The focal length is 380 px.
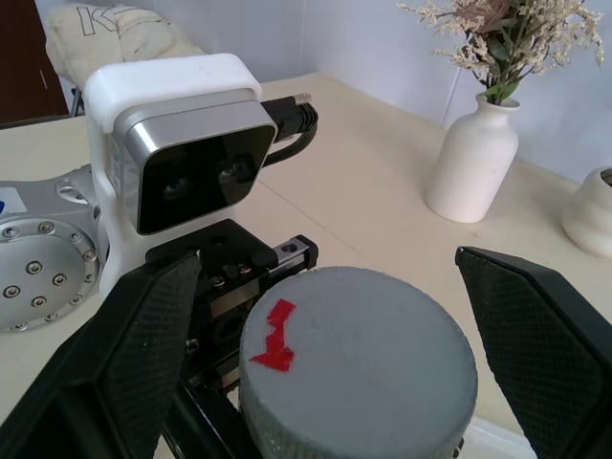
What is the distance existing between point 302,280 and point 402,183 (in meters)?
0.45

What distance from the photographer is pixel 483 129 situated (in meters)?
0.41

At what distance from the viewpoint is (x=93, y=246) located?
0.16 metres

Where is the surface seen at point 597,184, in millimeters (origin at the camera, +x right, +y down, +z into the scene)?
(327, -44, 416)

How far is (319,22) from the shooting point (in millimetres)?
808

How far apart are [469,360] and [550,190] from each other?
0.57m

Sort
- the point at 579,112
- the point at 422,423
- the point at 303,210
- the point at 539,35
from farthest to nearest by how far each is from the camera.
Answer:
1. the point at 579,112
2. the point at 303,210
3. the point at 539,35
4. the point at 422,423

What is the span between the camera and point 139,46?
104.0 cm

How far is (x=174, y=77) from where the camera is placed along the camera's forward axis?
9.2cm

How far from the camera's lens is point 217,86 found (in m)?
0.10

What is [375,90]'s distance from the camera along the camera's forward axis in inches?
30.46

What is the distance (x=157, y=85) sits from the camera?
0.292 feet

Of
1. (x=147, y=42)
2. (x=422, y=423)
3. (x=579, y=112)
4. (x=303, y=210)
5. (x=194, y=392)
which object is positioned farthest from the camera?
(x=147, y=42)

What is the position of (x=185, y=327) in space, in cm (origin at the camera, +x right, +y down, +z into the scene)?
(-2.7, 2.3, 8.5)

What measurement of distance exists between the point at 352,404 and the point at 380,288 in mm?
31

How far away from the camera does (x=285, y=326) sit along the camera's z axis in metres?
0.08

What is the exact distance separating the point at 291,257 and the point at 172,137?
71mm

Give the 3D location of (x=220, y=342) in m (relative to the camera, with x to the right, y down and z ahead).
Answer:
(-0.029, 0.041, 0.132)

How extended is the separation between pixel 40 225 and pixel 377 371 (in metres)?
0.14

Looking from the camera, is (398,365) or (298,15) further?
(298,15)

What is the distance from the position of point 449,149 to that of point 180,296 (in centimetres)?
41.5

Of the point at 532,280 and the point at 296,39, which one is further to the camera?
the point at 296,39
